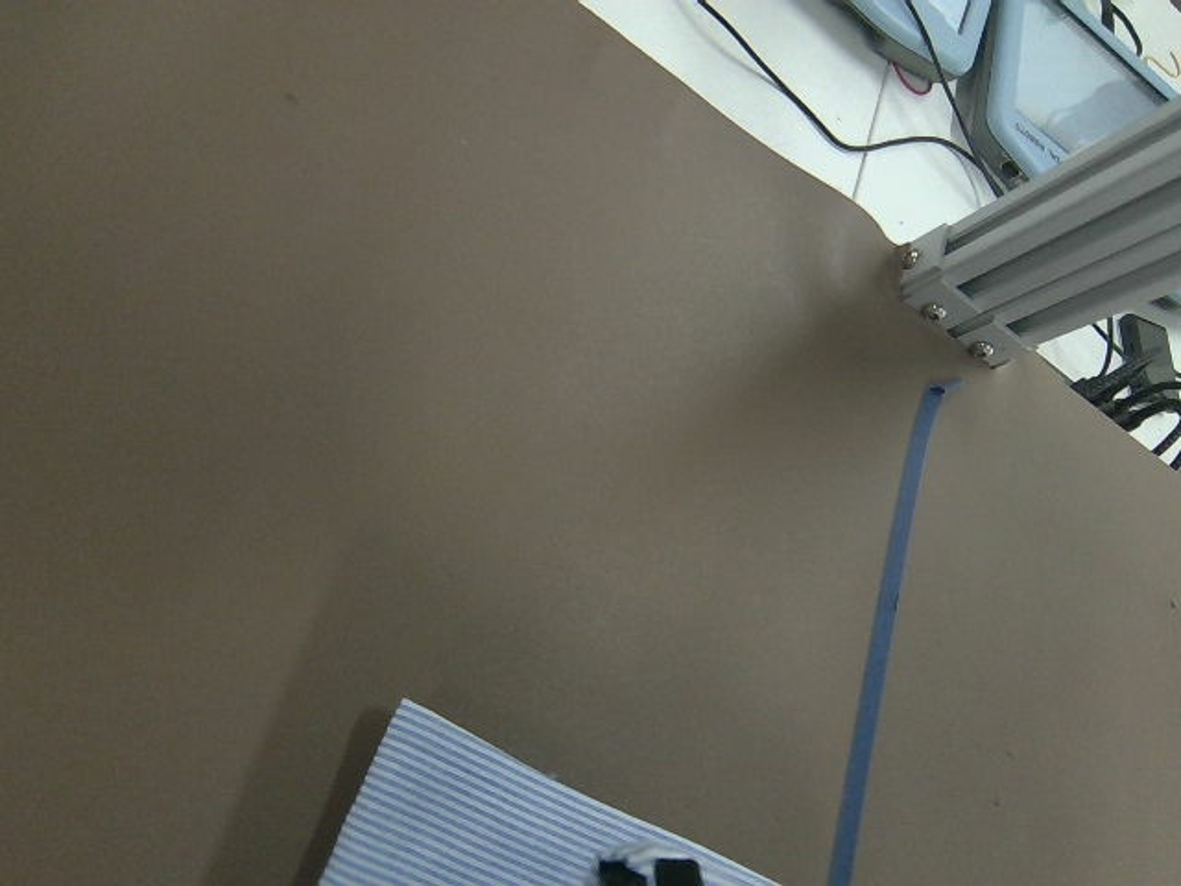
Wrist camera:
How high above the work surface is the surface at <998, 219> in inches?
2.1
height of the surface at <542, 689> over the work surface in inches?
0.0
